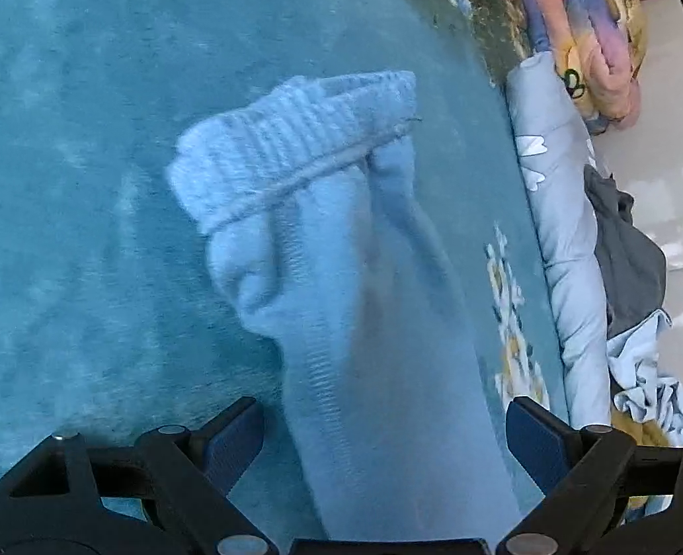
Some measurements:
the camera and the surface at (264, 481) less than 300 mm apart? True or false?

true

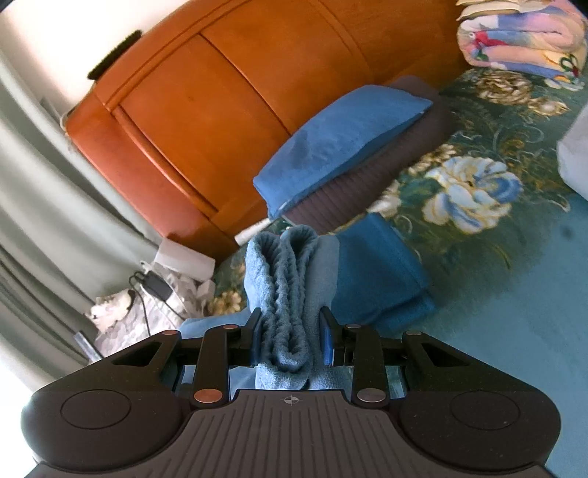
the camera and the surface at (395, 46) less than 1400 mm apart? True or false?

true

